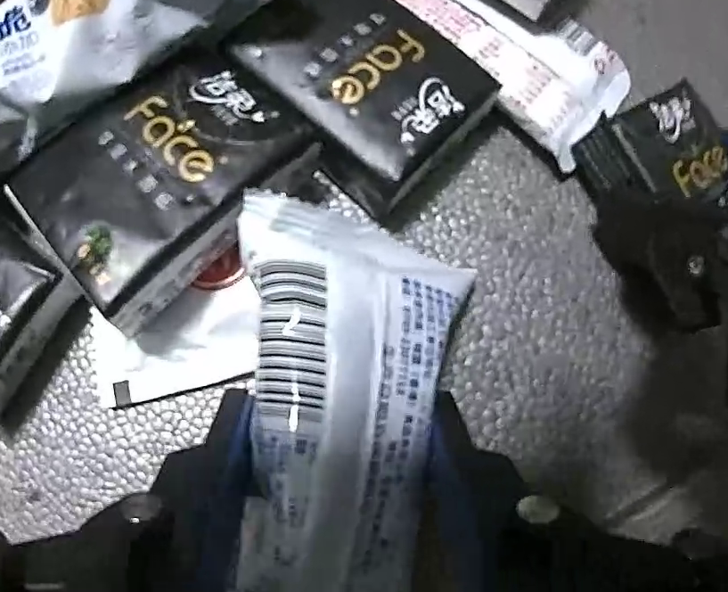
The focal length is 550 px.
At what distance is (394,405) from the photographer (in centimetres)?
11.7

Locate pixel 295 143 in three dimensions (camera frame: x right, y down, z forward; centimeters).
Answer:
(-1.7, -3.8, 13.4)

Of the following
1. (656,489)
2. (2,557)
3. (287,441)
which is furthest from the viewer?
(656,489)

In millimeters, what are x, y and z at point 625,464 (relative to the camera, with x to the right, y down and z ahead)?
(77, 50, 145)

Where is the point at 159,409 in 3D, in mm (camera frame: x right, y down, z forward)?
(-53, 30, 136)

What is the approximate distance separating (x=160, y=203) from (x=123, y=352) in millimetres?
43

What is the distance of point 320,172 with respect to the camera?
149 mm

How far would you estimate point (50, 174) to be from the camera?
0.12 m

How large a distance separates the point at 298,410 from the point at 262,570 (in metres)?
0.04

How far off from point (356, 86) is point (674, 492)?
0.502 feet

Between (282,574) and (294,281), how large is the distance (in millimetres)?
63

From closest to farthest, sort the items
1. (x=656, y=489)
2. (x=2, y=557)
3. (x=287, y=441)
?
(x=2, y=557) → (x=287, y=441) → (x=656, y=489)

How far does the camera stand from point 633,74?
164mm

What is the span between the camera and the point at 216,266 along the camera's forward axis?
14.2 centimetres

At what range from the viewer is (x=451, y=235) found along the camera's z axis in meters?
0.15

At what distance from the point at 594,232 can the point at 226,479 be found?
0.12 metres

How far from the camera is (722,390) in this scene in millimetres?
151

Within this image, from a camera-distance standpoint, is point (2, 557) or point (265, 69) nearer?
point (2, 557)

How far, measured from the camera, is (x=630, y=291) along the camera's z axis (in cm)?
15.4

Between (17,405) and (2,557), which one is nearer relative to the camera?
(2,557)

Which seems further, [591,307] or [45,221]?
[591,307]

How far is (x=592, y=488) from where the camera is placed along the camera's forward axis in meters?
0.14

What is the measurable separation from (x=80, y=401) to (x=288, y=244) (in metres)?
0.07
